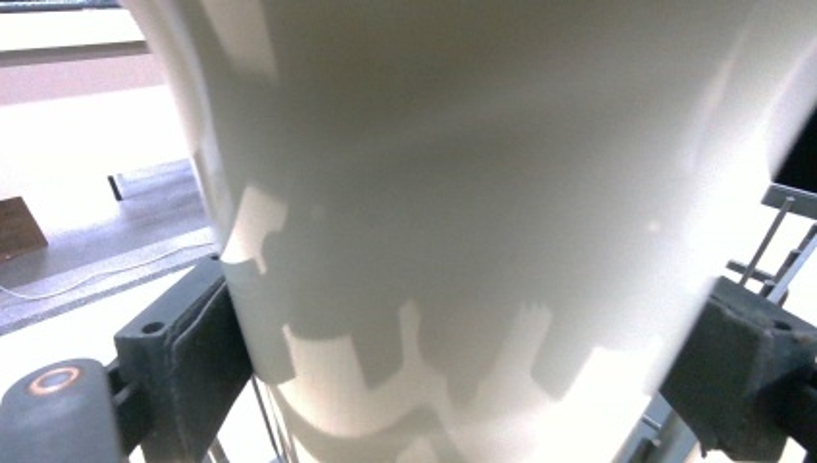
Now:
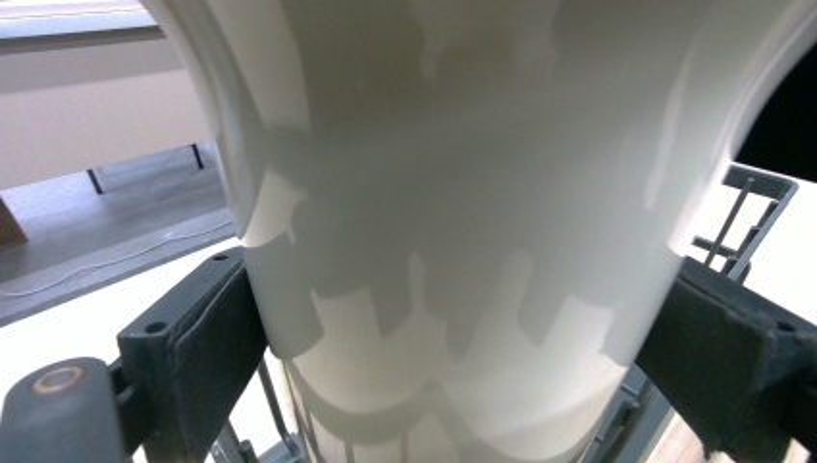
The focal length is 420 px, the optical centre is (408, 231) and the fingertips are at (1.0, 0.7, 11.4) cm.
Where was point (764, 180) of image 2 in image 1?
[805, 199]
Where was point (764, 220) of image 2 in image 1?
[805, 243]
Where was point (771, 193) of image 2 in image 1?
[813, 214]
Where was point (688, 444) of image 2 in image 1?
out of view
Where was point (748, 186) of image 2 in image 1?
[787, 205]
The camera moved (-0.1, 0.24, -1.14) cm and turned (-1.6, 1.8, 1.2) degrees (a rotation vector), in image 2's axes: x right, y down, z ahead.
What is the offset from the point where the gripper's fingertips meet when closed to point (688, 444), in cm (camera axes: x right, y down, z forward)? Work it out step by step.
Same point in image 1: out of view, so can't triangulate
Estimated depth ≈ 18.8 cm
Right of the camera ≈ 12.7 cm
Down from the camera ≈ 9.6 cm
From the fingertips = (right, down, depth) − fingertips = (12.7, 9.6, 18.8) − (1.0, 0.7, 11.4) = (11.7, 8.9, 7.4) cm
Between the fingers? no
